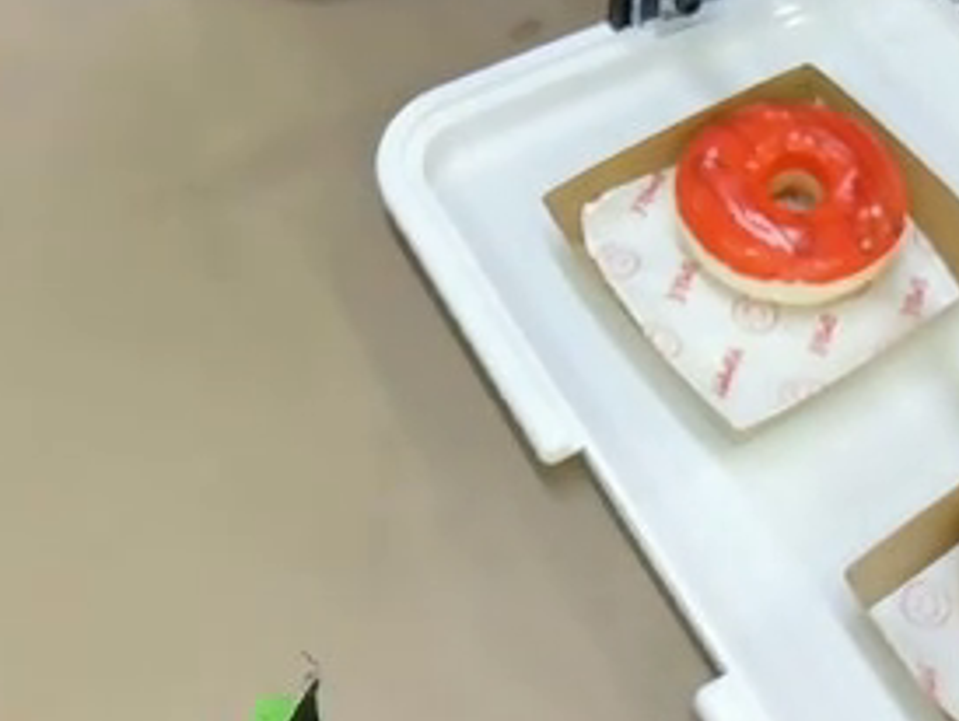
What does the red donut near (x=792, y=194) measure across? 91 mm.
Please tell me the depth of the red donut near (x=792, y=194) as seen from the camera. 499 mm.
